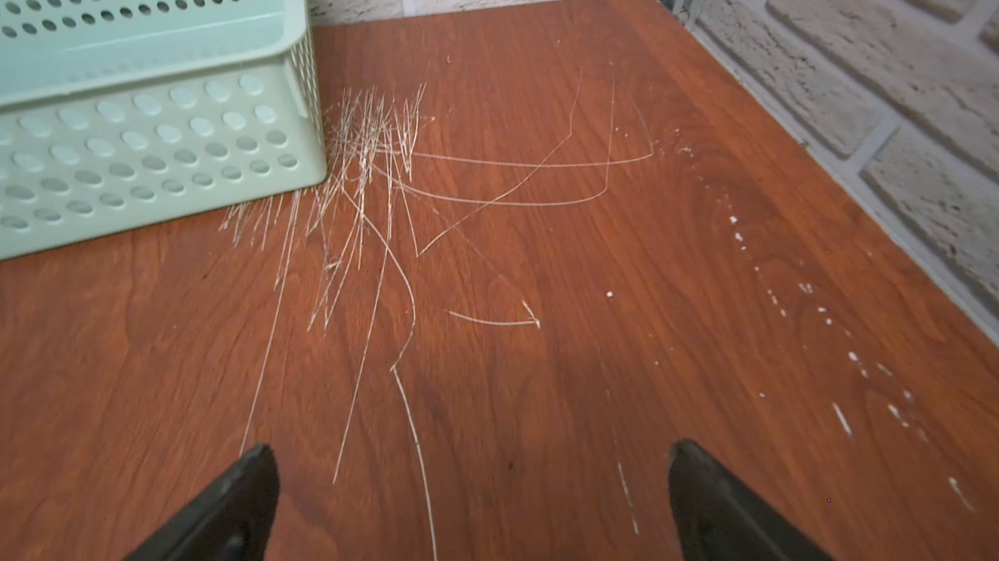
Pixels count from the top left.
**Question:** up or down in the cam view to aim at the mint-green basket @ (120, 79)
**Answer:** up

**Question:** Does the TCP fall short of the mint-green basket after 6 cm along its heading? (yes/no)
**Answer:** yes

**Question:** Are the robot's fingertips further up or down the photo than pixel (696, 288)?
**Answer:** down

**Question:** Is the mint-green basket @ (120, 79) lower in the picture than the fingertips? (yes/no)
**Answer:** no

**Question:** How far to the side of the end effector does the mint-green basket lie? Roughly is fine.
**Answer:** 15 cm left

